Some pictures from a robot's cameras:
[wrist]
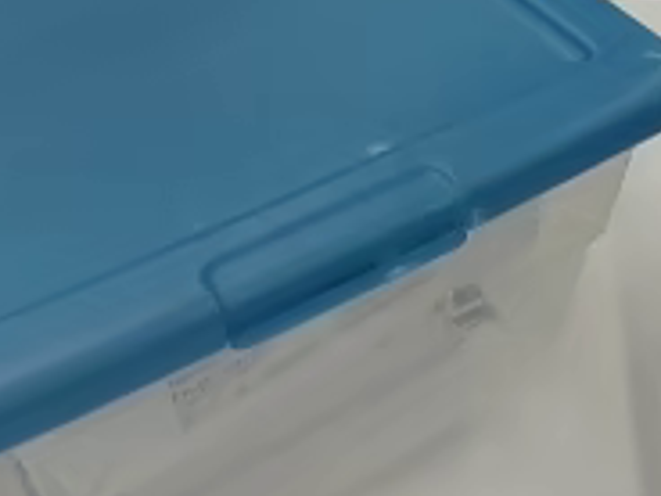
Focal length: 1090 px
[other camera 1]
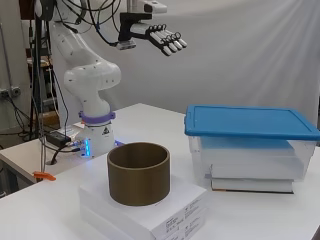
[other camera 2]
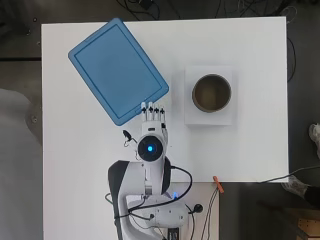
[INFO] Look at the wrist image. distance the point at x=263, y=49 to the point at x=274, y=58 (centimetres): 0.8
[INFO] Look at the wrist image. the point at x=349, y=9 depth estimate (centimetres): 40.7
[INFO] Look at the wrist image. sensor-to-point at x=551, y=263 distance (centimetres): 45.2
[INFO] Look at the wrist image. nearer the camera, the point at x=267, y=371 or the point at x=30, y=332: point at x=30, y=332
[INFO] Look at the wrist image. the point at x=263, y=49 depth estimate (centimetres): 39.5
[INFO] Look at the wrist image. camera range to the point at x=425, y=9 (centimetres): 40.3
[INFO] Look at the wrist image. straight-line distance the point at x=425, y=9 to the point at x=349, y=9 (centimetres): 2.8
